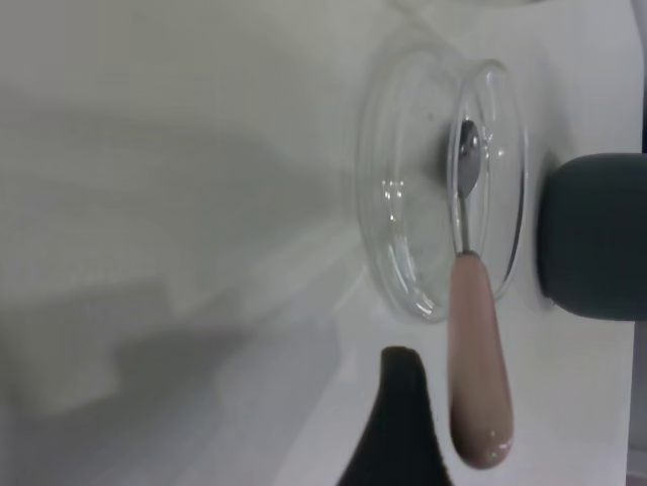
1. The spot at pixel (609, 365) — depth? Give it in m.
The camera sees the spot at pixel (609, 365) at a depth of 0.620 meters.
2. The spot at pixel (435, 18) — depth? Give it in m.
The camera sees the spot at pixel (435, 18) at a depth of 0.223 meters.
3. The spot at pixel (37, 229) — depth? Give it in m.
The camera sees the spot at pixel (37, 229) at a depth of 0.099 meters.
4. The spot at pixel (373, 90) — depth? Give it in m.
The camera sees the spot at pixel (373, 90) at a depth of 0.188 meters.
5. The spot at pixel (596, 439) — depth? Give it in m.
The camera sees the spot at pixel (596, 439) at a depth of 0.572 meters.
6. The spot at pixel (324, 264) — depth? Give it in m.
The camera sees the spot at pixel (324, 264) at a depth of 0.170 meters.
